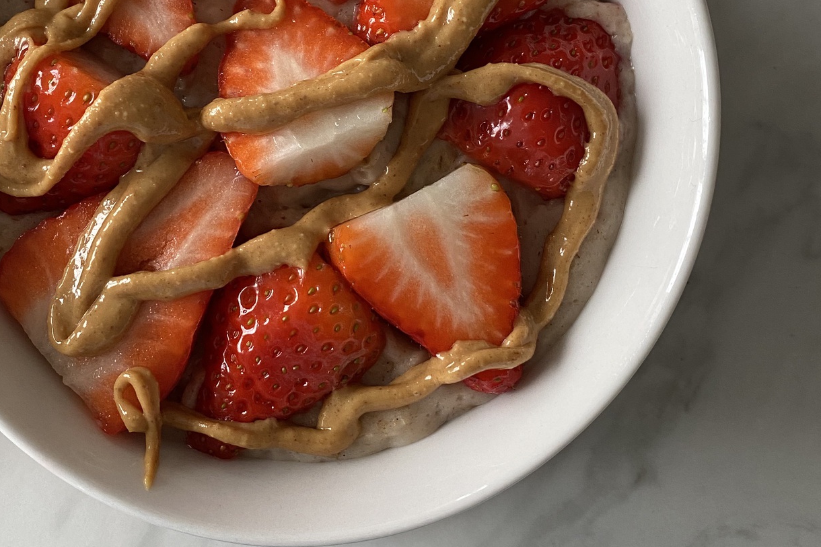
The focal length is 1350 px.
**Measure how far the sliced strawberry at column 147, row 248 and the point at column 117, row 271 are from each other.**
0.6 cm

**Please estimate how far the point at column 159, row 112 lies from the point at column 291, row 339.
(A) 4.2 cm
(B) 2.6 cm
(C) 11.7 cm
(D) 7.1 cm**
A

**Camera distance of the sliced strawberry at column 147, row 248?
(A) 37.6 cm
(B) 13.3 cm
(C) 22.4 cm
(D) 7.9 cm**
C

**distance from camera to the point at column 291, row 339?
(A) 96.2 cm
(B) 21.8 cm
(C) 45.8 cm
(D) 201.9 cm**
B

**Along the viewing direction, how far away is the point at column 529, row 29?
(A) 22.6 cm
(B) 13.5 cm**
A

